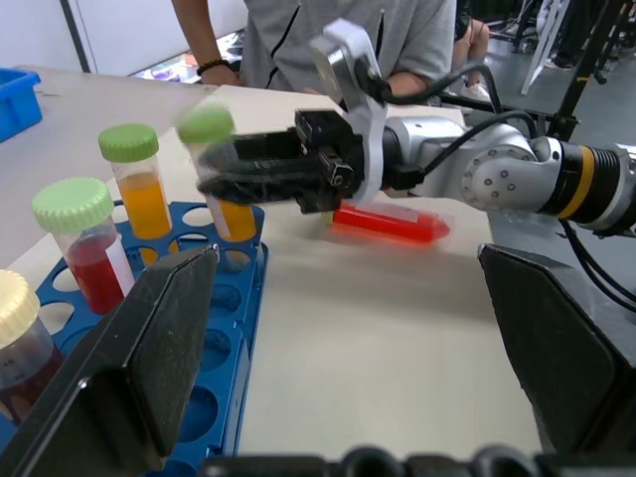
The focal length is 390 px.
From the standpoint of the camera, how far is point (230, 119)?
0.231 m

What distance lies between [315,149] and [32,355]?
0.184 meters

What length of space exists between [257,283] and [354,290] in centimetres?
7.3

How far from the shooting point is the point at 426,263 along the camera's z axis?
0.326 metres

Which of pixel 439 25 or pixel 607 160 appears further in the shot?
pixel 439 25

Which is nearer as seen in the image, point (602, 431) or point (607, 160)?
point (602, 431)

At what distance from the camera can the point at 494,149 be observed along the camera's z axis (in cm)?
26.7

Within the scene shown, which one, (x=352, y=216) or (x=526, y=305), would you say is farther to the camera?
(x=352, y=216)

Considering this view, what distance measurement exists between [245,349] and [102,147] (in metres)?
0.148

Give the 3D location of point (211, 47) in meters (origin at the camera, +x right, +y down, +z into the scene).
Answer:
(-0.241, -0.438, 0.881)

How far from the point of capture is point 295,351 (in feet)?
0.844

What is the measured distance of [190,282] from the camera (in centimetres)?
8.3

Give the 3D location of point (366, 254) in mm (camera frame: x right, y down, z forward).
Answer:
(41, 13, 333)

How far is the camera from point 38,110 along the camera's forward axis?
20.22 inches

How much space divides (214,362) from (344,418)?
3.17 inches

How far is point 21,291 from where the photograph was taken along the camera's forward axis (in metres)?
0.142

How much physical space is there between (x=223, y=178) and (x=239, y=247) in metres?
0.052

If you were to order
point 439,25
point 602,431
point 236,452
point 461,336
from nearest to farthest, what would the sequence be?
point 602,431, point 236,452, point 461,336, point 439,25

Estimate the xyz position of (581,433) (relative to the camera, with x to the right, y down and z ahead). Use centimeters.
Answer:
(4.5, 3.3, 6.6)

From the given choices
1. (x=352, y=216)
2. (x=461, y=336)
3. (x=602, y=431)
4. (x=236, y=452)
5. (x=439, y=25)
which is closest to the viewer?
(x=602, y=431)

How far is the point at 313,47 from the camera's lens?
0.241 metres

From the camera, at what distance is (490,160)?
27.0 centimetres
